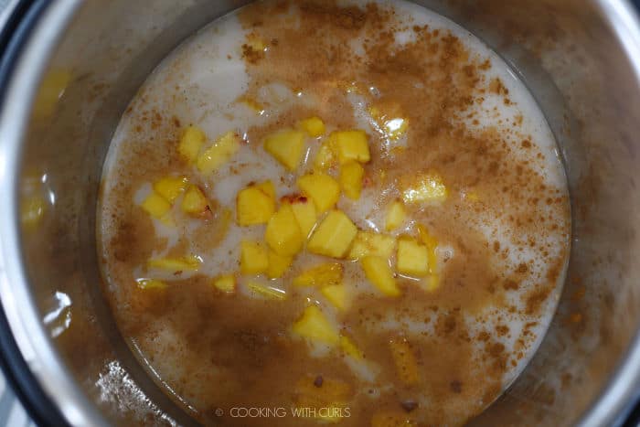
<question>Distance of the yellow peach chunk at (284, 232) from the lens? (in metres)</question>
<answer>Estimated at 0.400 m.</answer>
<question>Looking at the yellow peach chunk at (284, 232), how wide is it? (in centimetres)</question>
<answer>Something like 1.7 cm.</answer>
